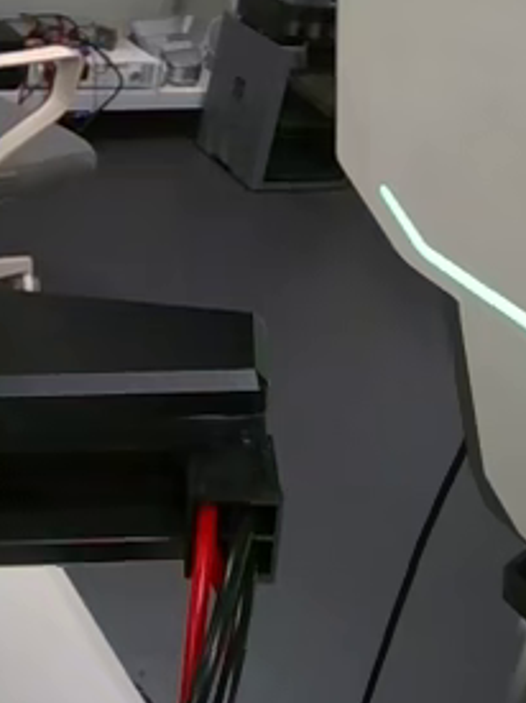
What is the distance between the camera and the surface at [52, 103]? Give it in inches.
67.6 in
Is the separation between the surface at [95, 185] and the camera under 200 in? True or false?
true
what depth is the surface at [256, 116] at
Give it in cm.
335.8 cm
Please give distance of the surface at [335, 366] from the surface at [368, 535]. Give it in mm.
605 mm
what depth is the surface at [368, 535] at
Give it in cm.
206.2 cm
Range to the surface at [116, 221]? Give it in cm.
302.0 cm
